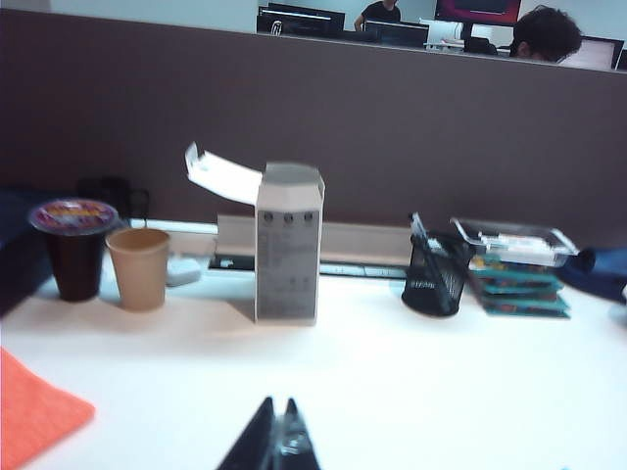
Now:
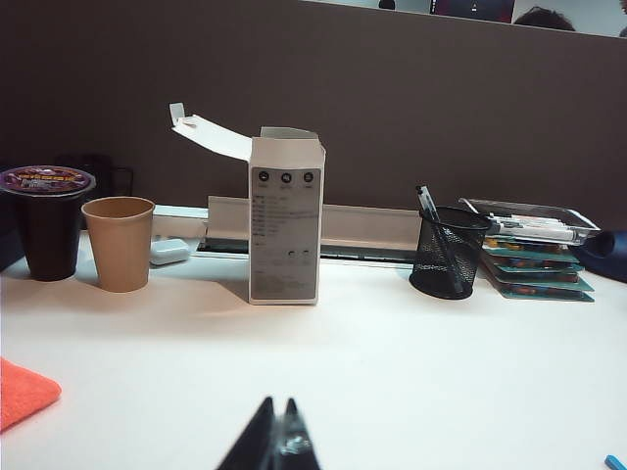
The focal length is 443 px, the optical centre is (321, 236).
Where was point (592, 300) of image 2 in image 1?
[569, 317]
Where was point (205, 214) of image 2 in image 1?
[214, 230]
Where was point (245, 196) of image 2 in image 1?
[251, 214]
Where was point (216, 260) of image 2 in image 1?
[225, 280]
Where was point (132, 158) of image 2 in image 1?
[147, 180]
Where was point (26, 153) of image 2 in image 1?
[50, 176]
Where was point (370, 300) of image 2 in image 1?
[364, 319]
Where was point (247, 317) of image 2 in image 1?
[253, 337]
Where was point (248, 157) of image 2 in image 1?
[254, 201]
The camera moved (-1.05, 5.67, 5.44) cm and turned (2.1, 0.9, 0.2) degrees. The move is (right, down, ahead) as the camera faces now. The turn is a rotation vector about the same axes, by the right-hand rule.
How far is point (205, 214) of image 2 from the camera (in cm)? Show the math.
Match in image 1: (214, 230)
Lens distortion: small
Without the rotation = (214, 230) rotated by (-2.1, -0.9, -0.2) degrees = (207, 247)
Parallax in y = 247 - 214 = 33 px
Pixels from centre = 247 - 236 = 11 px
Depth = (focal length * move down - pixels from centre * move ahead) / parallax = (443 * 5.67 - 11 * 5.44) / 33 = (2511.81 - 59.84) / 33 = 2451.97 / 33 = 74.3 cm
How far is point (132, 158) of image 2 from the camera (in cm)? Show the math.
Match in image 1: (147, 180)
Lens distortion: small
Without the rotation = (147, 180) rotated by (-2.1, -0.9, -0.2) degrees = (139, 197)
Parallax in y = 197 - 158 = 39 px
Pixels from centre = 197 - 236 = -39 px
Depth = (focal length * move down - pixels from centre * move ahead) / parallax = (443 * 5.67 - (-39) * 5.44) / 39 = (2511.81 - (-212.16)) / 39 = 2723.97 / 39 = 69.8 cm
